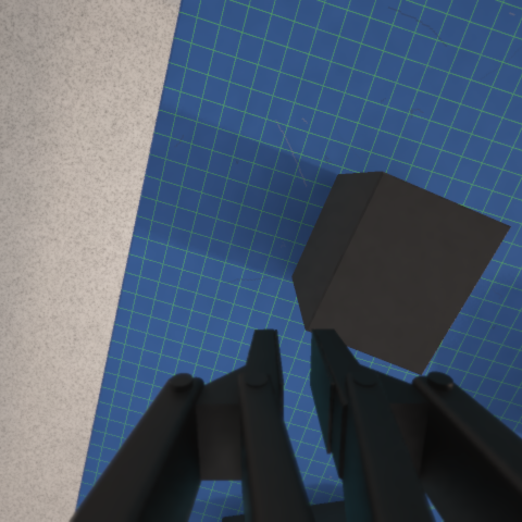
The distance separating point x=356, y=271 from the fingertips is 5.3 cm.
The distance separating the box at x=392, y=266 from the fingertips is 6.2 cm.
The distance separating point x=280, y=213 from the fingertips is 12.7 cm.
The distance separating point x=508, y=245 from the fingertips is 19.2 cm.
